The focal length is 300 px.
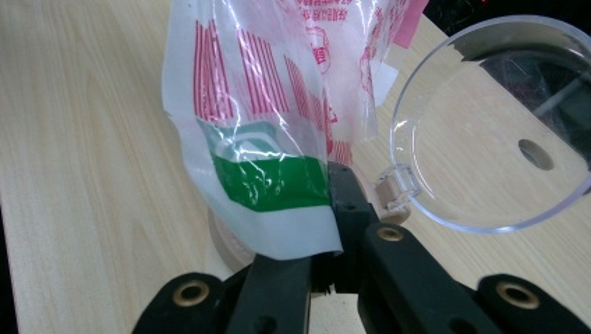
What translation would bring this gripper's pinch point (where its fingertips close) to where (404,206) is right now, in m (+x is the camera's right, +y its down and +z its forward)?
(0.048, 0.014, 0.043)

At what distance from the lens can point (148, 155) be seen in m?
0.232

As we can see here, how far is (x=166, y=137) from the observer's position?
24.6 cm

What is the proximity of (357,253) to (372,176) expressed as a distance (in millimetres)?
216

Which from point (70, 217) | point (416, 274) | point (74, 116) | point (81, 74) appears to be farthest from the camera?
point (81, 74)

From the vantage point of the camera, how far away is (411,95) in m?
0.143

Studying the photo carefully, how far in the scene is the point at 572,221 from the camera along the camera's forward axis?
333 millimetres

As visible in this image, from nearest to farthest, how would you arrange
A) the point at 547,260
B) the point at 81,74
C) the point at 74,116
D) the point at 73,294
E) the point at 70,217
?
the point at 73,294
the point at 70,217
the point at 74,116
the point at 81,74
the point at 547,260

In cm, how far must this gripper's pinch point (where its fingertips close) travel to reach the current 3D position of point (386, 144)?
22.4

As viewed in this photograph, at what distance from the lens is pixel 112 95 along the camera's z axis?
25.4 cm

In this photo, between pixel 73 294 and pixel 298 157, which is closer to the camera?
pixel 298 157

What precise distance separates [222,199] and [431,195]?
0.103 m

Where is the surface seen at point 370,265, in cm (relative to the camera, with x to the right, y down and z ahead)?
(1.7, 2.3, 7.0)

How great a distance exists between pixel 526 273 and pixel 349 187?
0.907 feet

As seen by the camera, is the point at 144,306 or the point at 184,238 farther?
the point at 184,238

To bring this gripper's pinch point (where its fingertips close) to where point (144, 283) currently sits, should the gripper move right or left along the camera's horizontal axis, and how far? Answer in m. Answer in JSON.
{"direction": "left", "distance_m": 0.101}

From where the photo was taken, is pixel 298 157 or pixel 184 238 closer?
pixel 298 157

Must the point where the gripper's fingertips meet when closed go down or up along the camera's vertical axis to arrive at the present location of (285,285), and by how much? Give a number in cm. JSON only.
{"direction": "down", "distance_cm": 1.7}

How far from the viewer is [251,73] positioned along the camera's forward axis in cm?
7.5

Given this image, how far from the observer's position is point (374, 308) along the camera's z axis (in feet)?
0.232

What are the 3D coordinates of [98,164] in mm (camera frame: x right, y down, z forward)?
(-142, -1, 217)

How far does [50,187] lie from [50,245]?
0.042m

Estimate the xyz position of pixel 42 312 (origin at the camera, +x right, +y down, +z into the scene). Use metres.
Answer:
(-0.136, 0.079, 0.163)

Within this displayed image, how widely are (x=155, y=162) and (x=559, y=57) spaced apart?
0.785 ft

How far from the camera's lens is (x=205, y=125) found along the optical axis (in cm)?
7.4

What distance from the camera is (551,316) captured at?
0.170 feet

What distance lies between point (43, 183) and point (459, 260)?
0.322 metres
